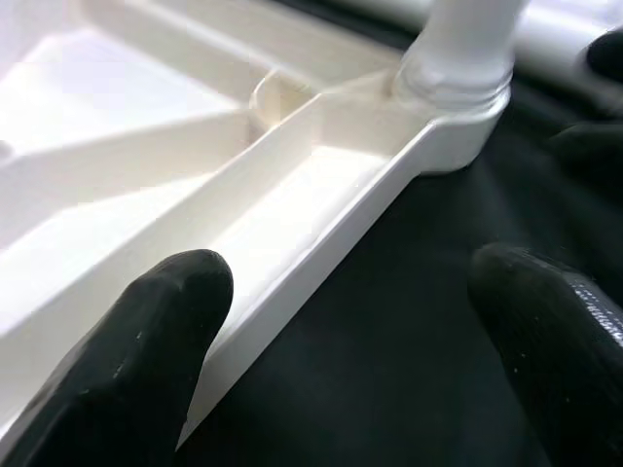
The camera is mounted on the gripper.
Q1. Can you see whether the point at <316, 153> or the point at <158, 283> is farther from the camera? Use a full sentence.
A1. Looking at the point at <316, 153> and the point at <158, 283>, the one further back is the point at <316, 153>.

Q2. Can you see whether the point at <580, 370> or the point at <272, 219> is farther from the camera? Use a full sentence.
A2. Looking at the point at <580, 370> and the point at <272, 219>, the one further back is the point at <272, 219>.

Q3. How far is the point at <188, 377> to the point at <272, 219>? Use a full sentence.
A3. The segment joining the point at <188, 377> and the point at <272, 219> has a length of 113 millimeters.

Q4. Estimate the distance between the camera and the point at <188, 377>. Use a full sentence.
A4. The camera sees the point at <188, 377> at a depth of 72 millimeters.

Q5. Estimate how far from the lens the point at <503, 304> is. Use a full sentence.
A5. Measured from the camera, the point at <503, 304> is 80 millimeters away.

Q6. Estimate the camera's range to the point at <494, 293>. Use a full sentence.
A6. The camera is separated from the point at <494, 293> by 82 millimeters.

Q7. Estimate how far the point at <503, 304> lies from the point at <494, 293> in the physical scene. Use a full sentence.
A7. The Euclidean distance from the point at <494, 293> to the point at <503, 304> measures 3 millimeters.

